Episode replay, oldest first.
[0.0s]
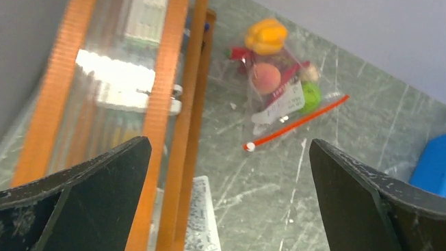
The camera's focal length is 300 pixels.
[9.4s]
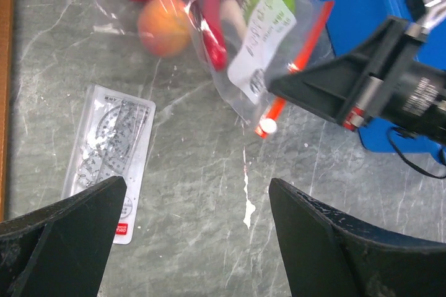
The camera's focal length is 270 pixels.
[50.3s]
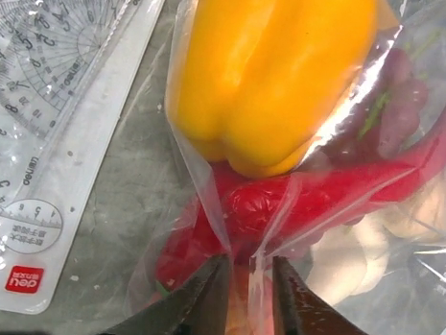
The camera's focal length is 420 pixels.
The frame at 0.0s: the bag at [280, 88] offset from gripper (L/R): 81 mm to the right.
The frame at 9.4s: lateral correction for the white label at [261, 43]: Right.
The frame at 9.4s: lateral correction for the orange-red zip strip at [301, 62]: 104 mm to the right.
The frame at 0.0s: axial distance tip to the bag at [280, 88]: 320 mm.
